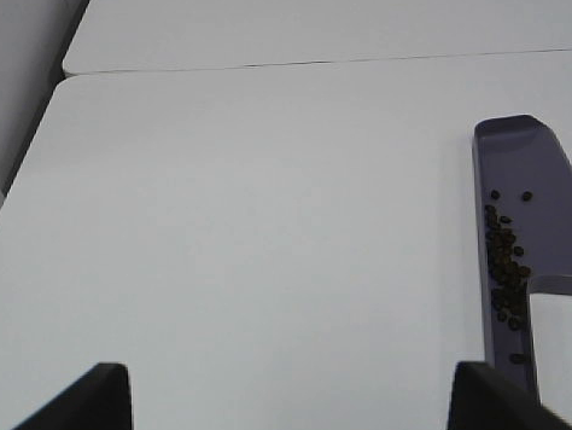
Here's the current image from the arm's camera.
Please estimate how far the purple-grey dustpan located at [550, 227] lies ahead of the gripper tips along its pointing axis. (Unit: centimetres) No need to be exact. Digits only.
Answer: 37
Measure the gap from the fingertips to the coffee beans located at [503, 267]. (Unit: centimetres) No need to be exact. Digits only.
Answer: 39
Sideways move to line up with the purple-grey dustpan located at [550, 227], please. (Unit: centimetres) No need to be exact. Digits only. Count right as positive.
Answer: 22
